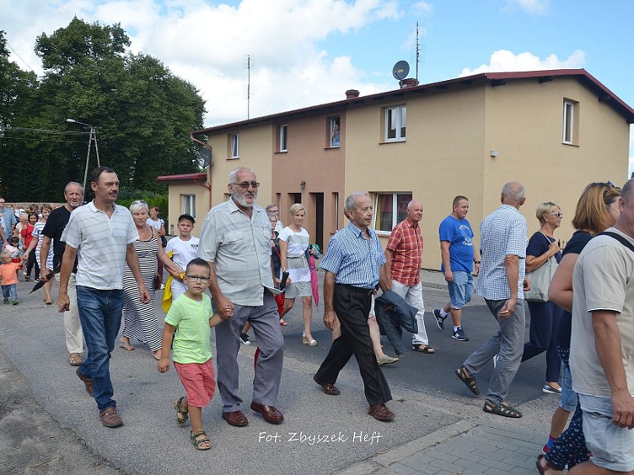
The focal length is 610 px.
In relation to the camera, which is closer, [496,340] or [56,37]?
[496,340]

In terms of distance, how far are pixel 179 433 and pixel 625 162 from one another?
22456 millimetres

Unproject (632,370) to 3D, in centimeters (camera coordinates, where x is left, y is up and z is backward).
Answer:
(-141, -59, -269)

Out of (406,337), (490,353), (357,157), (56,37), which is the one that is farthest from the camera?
(56,37)

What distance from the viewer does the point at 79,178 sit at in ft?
166

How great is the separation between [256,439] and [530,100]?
16.3m

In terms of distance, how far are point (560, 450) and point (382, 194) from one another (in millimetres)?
18030

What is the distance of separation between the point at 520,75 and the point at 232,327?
15.0 metres

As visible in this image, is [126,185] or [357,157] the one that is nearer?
[357,157]

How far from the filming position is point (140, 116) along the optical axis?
1798 inches

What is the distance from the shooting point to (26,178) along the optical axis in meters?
49.4

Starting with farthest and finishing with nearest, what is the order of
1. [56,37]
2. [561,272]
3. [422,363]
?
1. [56,37]
2. [422,363]
3. [561,272]

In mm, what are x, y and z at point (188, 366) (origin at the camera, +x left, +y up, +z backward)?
(919, -925, -4357)

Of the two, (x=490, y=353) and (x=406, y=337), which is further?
(x=406, y=337)

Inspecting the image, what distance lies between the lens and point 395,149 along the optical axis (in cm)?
2004

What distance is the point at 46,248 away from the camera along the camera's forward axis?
6.74 meters

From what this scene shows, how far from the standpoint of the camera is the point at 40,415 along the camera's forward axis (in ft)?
16.6

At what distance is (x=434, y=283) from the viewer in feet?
49.6

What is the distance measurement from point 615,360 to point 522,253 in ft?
8.52

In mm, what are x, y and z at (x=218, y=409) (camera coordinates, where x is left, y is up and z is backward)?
(824, -1448, -5114)

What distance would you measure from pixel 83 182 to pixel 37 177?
14.5ft

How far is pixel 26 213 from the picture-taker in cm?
1579

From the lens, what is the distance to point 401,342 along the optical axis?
18.3ft
